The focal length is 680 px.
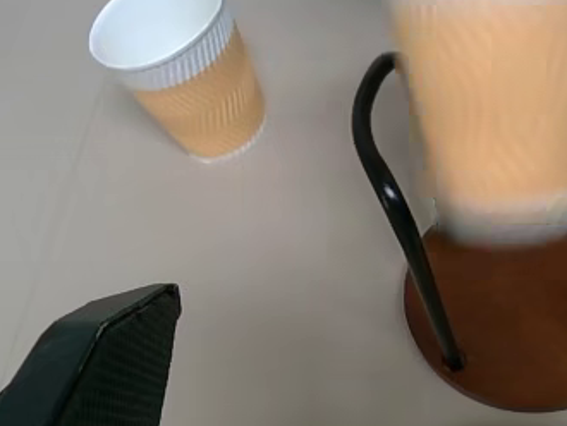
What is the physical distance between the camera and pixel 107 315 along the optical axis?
3.24 inches

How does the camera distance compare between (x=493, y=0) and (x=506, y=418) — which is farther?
(x=506, y=418)

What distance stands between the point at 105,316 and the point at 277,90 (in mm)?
335

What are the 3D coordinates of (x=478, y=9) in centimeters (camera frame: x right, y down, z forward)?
(4.2, -4.4, 14.6)

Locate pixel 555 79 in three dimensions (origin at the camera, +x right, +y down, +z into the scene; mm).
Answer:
(64, -31, 157)

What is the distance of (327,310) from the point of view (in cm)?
31.6

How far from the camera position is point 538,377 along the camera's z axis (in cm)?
25.7

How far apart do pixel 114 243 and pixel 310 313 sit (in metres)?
0.131

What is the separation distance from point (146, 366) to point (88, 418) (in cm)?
2.0

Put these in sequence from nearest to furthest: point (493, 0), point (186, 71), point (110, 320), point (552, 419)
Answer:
1. point (110, 320)
2. point (493, 0)
3. point (552, 419)
4. point (186, 71)

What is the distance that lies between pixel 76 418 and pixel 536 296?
0.243m

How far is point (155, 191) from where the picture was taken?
39.6 cm

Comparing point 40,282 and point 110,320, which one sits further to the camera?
point 40,282

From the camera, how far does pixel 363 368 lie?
0.968ft

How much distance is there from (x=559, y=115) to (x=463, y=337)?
0.447 ft

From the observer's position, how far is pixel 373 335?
0.301m

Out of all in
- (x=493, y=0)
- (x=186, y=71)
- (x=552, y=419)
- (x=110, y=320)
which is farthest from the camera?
(x=186, y=71)

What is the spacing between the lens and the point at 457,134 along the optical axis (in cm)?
17.3

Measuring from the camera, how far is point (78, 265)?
38.7cm

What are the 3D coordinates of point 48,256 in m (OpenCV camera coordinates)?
(-0.135, 0.026, 0.399)

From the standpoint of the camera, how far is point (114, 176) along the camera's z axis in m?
0.414

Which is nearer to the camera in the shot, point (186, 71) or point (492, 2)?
point (492, 2)

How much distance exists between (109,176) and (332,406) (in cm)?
20.6
